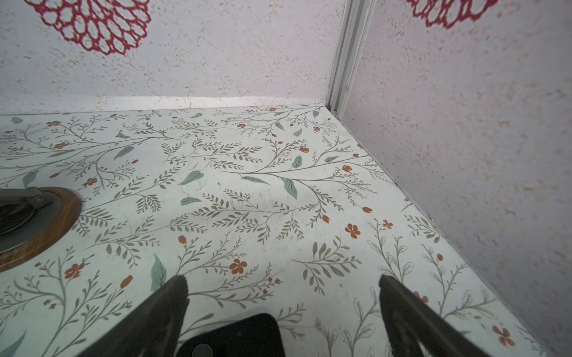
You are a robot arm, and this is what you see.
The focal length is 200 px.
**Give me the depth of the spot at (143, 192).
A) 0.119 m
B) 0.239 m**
B) 0.239 m

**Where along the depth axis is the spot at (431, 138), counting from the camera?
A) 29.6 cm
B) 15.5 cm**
A) 29.6 cm

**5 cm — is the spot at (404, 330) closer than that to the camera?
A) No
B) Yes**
A) No

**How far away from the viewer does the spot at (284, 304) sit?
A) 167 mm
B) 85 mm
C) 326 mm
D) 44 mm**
A) 167 mm

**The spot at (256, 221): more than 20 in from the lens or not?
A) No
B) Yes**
A) No

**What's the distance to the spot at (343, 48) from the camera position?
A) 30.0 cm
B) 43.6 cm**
B) 43.6 cm

